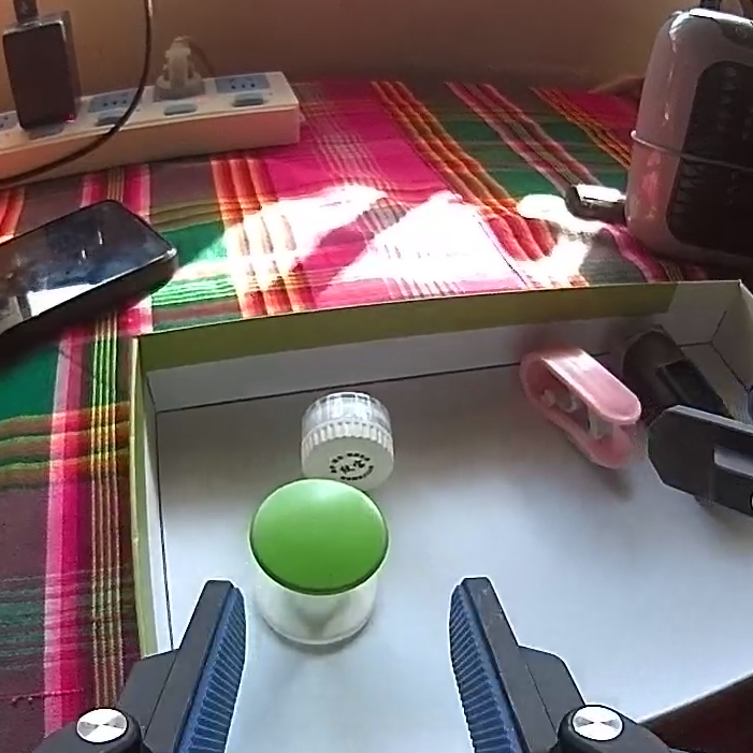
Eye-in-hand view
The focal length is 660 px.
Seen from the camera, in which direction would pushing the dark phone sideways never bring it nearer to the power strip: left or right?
left
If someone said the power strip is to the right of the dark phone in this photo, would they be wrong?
no
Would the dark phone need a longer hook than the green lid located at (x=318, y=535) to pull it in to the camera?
yes
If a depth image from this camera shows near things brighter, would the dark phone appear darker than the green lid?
yes
